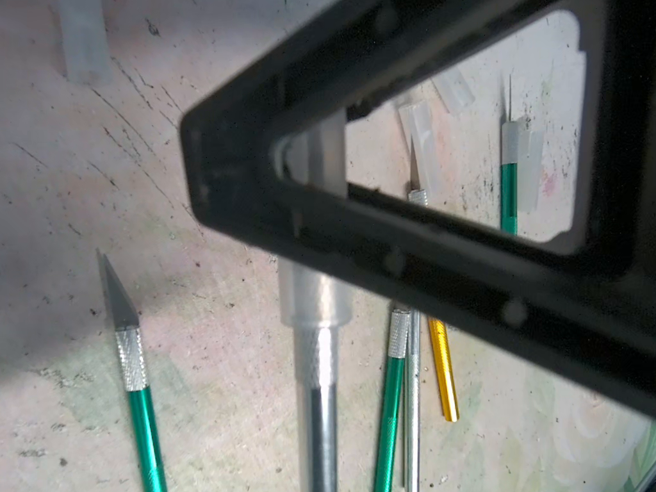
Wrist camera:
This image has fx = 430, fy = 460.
What is the depth value of the spot at [40, 247]? (in cm)

12.8 cm

If you stretched a string from the spot at [12, 214] straight to the spot at [393, 152], how long would it be? (in cm)

14.5 cm

Which is nearer to the camera, would you say: the spot at [209, 358] or the spot at [446, 375]?

The spot at [209, 358]

At what distance from the camera does the spot at [32, 38] appear? (in cm)

12.9 cm

Looking at this photo, what's the depth of the spot at [186, 261]? (in cm)

15.2 cm

